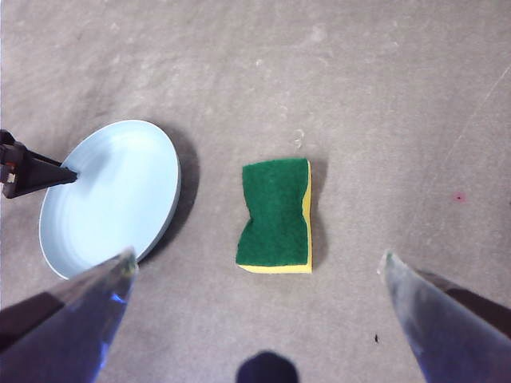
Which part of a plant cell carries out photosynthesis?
The chloroplast
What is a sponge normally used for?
Scrubbing and cleaning dishes
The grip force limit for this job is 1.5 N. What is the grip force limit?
The grip force limit is 1.5 N.
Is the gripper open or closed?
It is open
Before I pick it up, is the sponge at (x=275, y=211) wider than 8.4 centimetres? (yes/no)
no
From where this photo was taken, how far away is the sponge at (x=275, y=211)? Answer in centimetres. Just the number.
32
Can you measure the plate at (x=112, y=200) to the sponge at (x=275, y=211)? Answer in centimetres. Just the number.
23
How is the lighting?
The scene is evenly lit, with soft shadows beside the objects.
